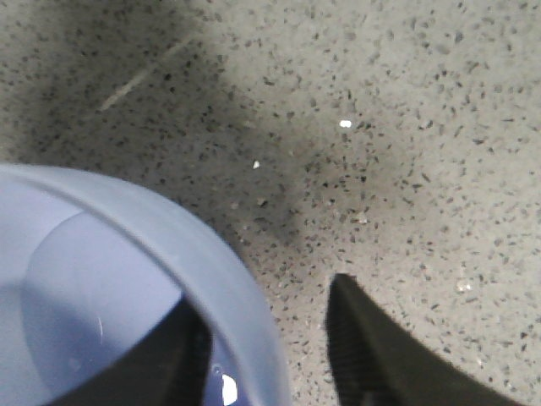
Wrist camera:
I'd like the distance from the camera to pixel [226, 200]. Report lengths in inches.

6 in

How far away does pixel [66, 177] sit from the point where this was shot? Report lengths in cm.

10 cm

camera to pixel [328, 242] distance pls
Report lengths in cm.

15 cm

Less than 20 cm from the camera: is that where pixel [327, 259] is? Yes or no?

yes

